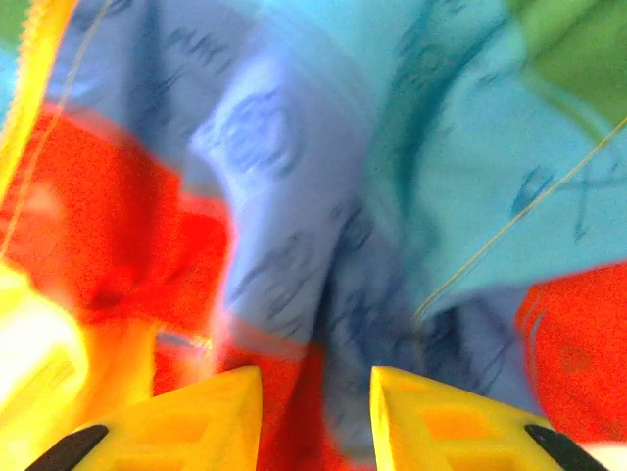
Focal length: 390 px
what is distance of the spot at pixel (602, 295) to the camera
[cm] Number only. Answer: 10.4
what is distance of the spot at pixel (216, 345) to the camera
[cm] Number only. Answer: 9.0
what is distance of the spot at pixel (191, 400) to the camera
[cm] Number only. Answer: 7.0
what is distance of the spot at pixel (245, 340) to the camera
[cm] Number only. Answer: 8.6
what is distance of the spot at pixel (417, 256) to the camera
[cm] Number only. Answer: 10.0
